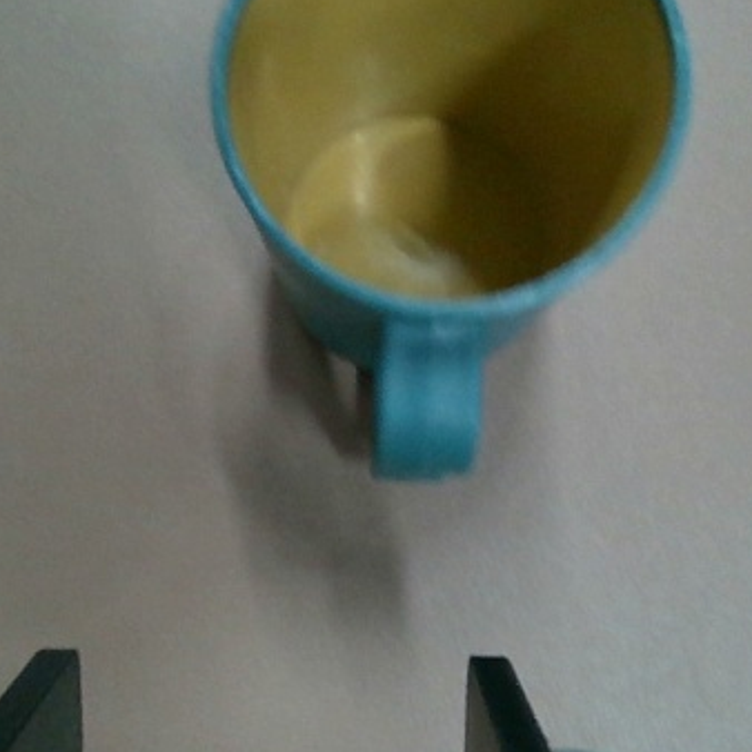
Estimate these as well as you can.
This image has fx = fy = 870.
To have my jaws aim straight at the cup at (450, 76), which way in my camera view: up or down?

up

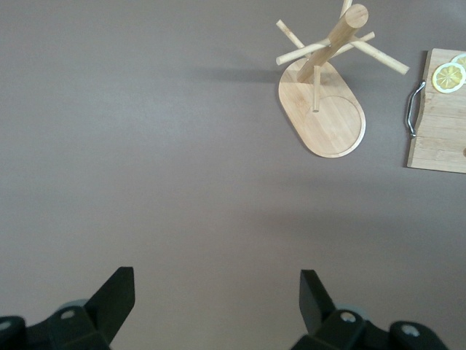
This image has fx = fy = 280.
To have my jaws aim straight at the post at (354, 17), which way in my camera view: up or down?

up

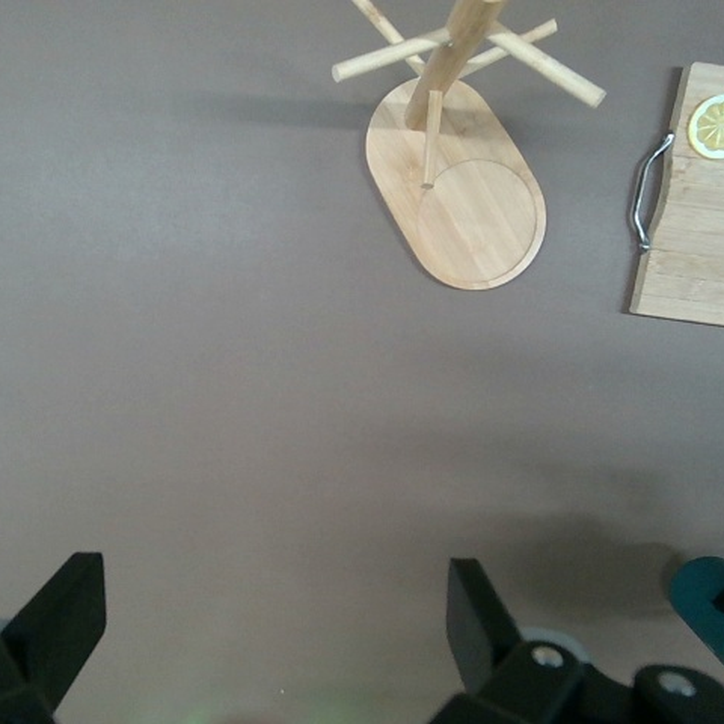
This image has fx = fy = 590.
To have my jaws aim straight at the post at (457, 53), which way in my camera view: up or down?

up

